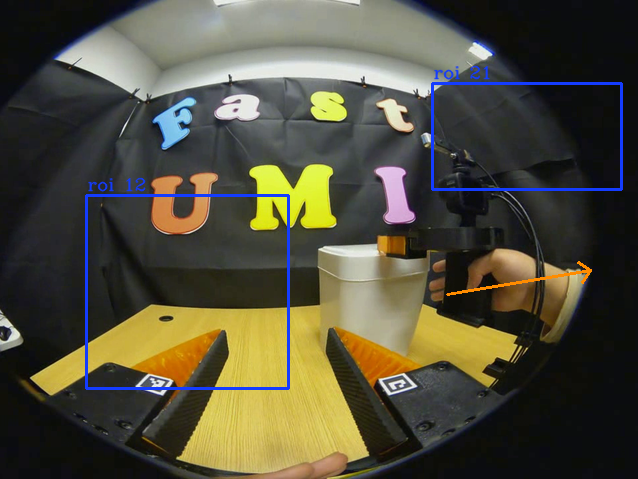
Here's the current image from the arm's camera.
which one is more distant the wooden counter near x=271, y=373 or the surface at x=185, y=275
The surface at x=185, y=275.

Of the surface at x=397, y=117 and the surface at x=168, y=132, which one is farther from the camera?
The surface at x=397, y=117.

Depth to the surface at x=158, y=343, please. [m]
0.349 metres.

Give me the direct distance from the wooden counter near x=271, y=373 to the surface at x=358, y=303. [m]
0.232 metres.

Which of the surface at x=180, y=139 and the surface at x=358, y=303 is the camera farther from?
The surface at x=180, y=139.

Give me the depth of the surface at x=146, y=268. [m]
0.608 metres.

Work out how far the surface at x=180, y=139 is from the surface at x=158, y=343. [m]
0.908 metres.

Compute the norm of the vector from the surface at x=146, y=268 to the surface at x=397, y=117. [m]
1.433 metres.

